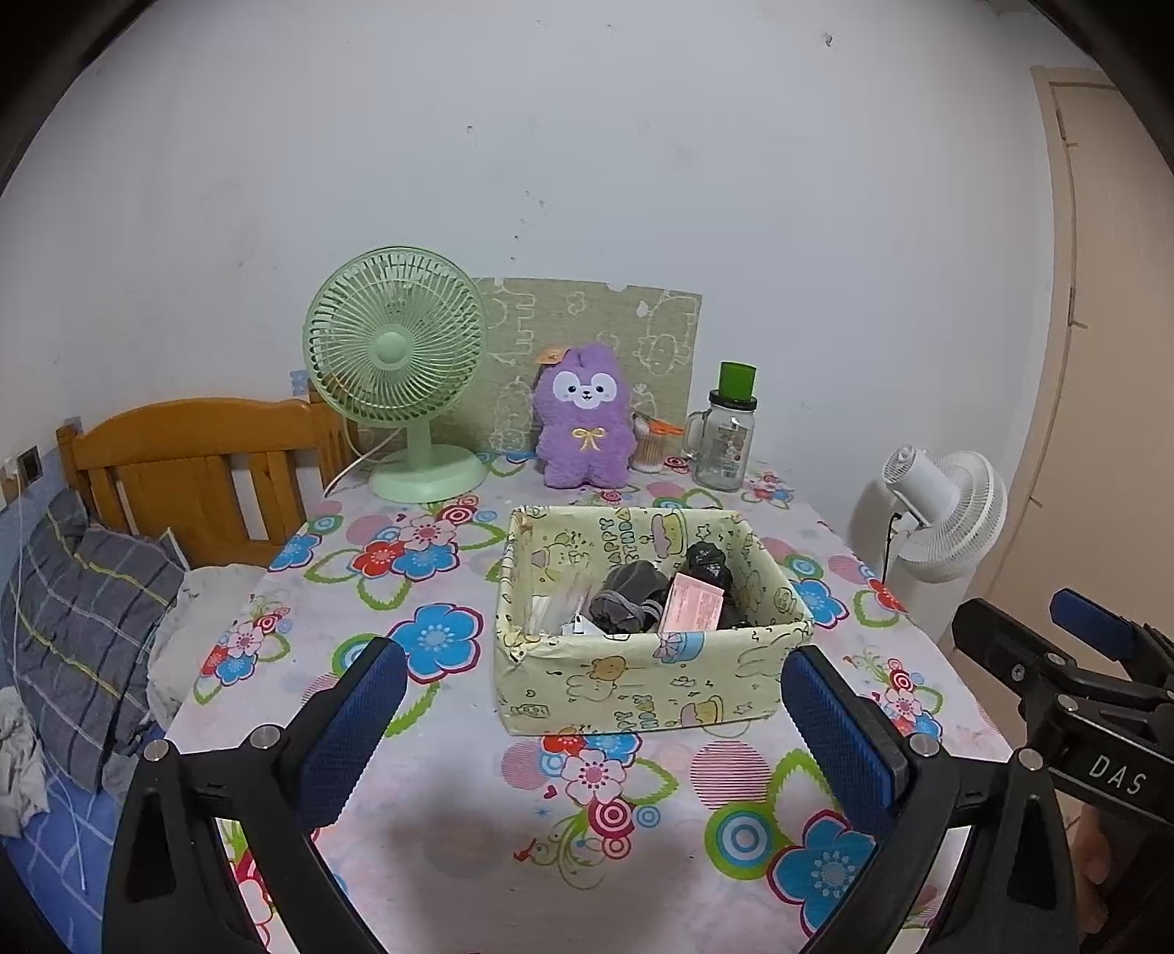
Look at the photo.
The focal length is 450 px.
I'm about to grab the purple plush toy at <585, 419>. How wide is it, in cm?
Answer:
About 13.9 centimetres.
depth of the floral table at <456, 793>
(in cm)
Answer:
It's about 23.4 centimetres away.
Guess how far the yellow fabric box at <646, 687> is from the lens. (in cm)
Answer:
Estimated at 25.8 centimetres.
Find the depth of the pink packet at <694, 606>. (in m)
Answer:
Somewhere near 0.303 metres.
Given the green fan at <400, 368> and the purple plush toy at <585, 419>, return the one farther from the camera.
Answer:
The purple plush toy is deeper.
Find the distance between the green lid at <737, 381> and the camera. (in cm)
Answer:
Maybe 59.4 centimetres.
